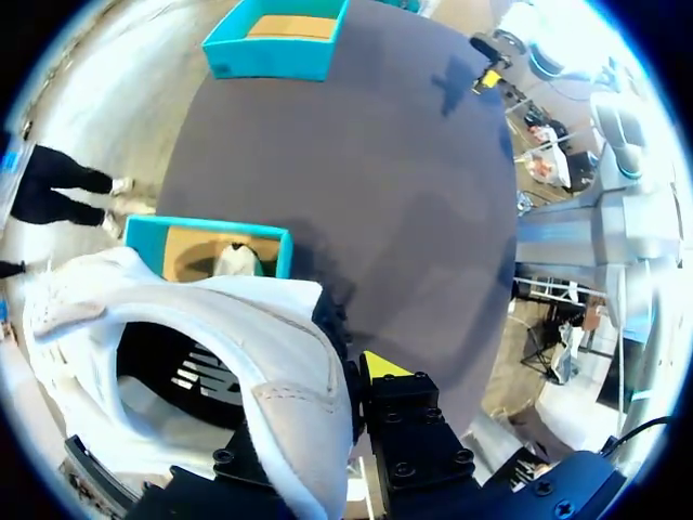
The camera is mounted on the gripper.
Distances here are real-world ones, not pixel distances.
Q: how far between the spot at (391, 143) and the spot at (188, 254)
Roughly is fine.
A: 51 centimeters
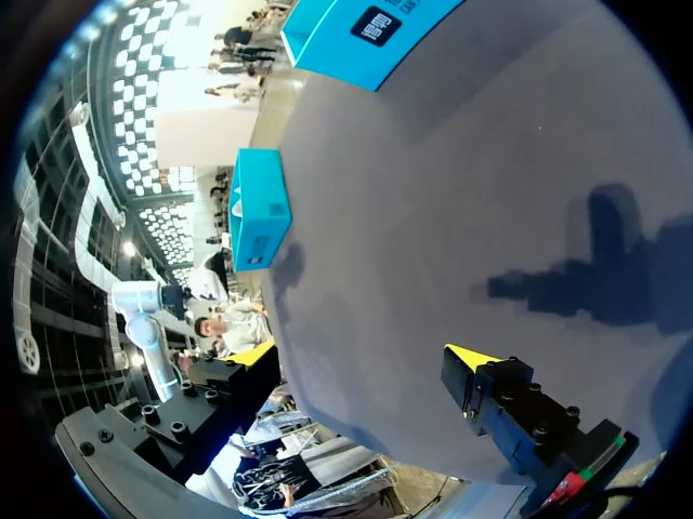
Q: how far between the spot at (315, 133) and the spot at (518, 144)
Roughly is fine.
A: 44 centimeters
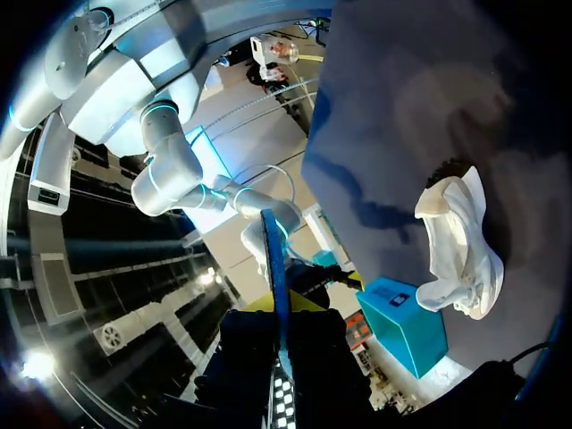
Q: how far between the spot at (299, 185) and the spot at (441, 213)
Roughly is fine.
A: 213 centimeters
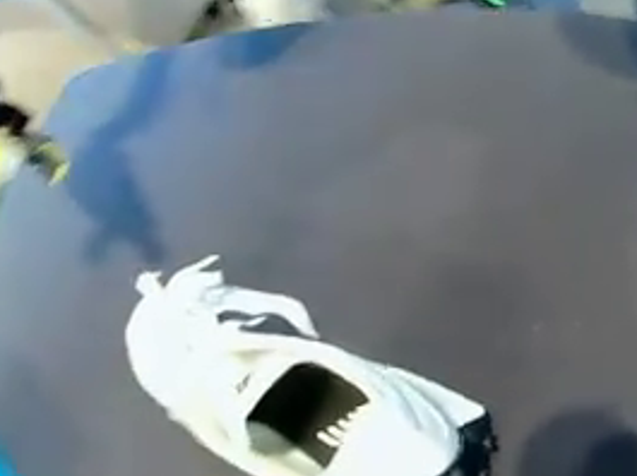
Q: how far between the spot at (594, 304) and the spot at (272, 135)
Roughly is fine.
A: 33 centimeters
